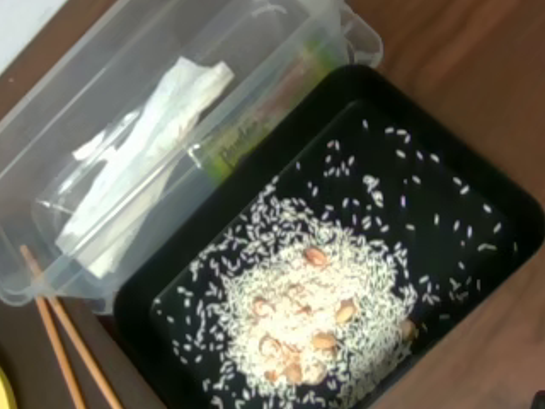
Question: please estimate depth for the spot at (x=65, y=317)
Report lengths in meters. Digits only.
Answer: 0.47

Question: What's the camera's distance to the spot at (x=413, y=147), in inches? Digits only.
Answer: 16

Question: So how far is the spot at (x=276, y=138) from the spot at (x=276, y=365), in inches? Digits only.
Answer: 7

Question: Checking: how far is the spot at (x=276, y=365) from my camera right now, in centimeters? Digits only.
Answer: 40

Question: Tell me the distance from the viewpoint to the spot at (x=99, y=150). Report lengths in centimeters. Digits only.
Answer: 50

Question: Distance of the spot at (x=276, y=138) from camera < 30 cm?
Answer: No.

